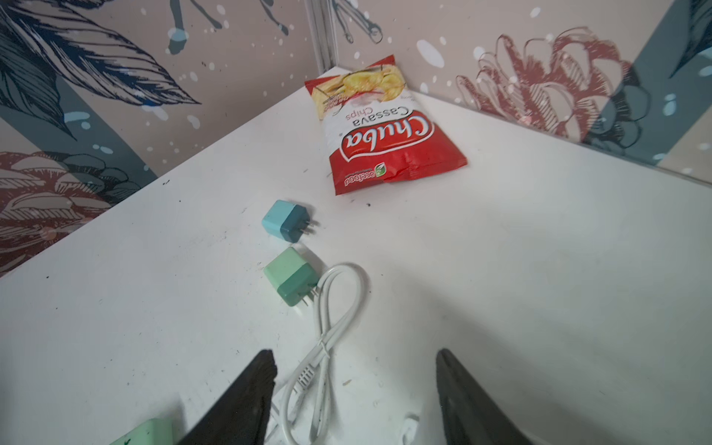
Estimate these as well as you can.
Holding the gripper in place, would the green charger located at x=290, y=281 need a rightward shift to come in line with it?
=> Yep.
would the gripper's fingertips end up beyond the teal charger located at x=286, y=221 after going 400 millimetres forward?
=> Yep.
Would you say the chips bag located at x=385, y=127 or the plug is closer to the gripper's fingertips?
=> The plug.
